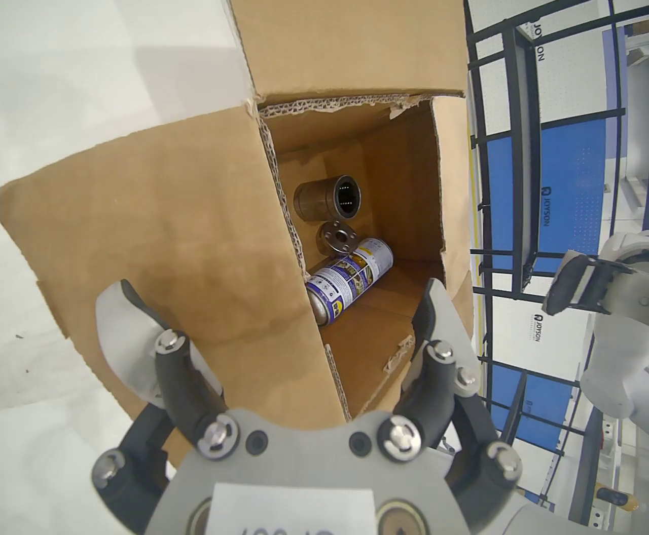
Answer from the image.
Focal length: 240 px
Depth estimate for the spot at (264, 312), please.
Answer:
127 millimeters
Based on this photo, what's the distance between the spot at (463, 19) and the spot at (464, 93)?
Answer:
74 millimeters
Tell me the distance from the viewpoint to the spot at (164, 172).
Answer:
99 millimeters
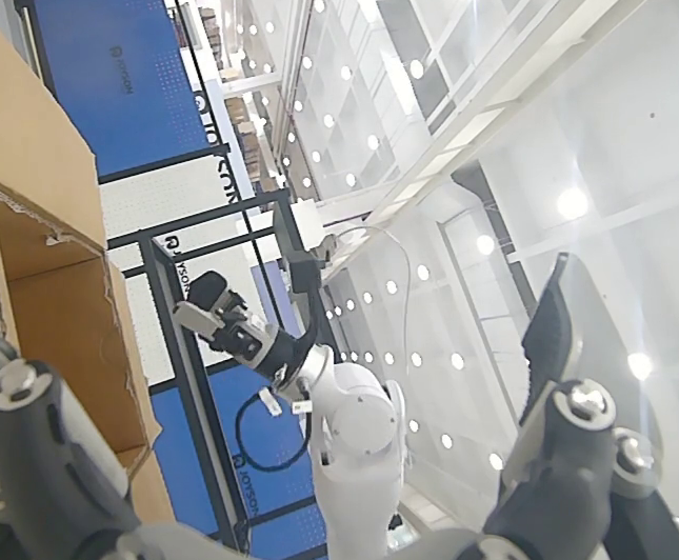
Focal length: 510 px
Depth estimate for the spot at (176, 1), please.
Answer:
3517 millimeters
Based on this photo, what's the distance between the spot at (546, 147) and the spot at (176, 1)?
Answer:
4313 millimeters
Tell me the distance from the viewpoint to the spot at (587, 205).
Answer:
5722 millimeters
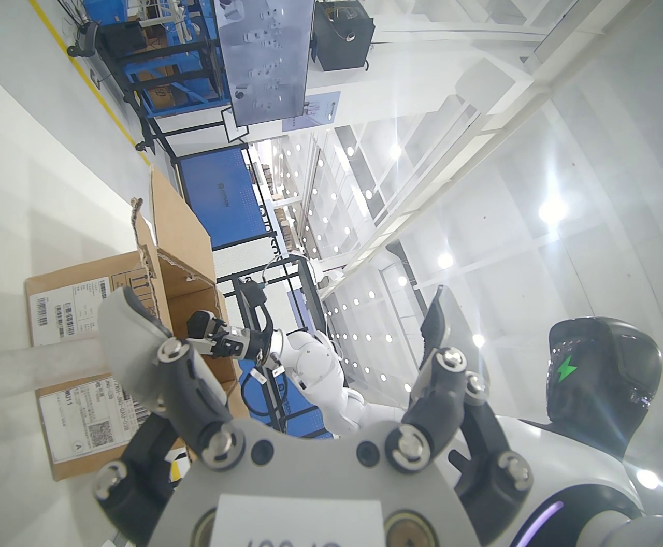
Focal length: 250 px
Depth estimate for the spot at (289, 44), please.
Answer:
2111 millimeters
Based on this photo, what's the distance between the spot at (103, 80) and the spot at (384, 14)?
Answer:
3593 millimeters
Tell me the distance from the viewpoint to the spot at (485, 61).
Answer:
3395 millimeters
